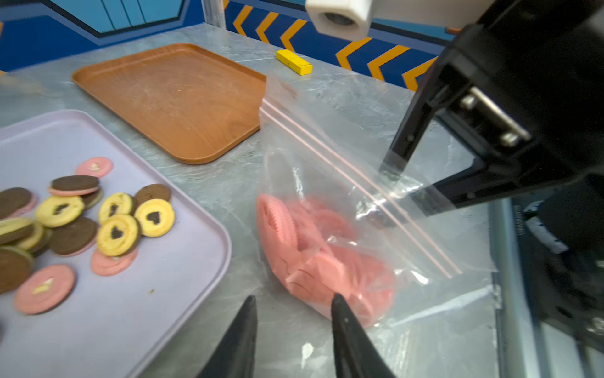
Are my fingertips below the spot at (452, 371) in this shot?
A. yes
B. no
B.
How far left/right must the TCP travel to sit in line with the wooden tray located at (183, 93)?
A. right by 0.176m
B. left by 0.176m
B.
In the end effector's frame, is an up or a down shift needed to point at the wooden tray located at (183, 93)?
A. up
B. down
A.
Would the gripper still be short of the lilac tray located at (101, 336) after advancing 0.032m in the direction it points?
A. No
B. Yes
A.
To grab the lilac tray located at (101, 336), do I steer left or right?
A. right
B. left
B.
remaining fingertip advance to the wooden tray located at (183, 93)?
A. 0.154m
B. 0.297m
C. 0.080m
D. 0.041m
B.
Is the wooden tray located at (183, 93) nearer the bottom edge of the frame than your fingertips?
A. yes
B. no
B.
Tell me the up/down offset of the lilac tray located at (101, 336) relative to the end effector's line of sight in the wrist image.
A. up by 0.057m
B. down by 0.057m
B.
